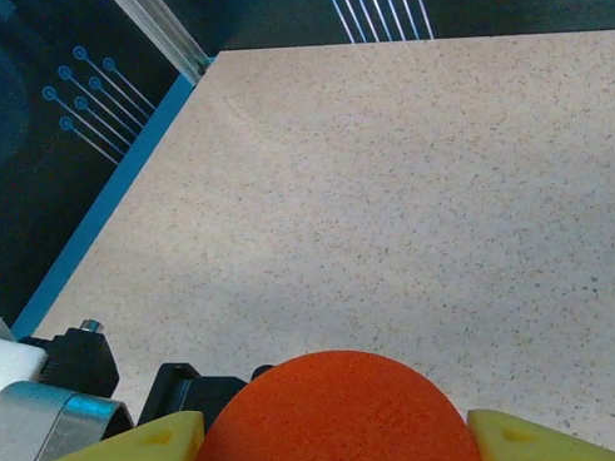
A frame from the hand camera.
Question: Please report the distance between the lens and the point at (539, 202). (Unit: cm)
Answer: 39.6 cm

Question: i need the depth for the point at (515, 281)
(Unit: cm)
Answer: 37.1 cm

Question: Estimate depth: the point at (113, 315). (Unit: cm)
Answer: 58.6 cm

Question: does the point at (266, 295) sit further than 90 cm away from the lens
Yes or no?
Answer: no

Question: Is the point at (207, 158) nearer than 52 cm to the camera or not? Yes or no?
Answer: no

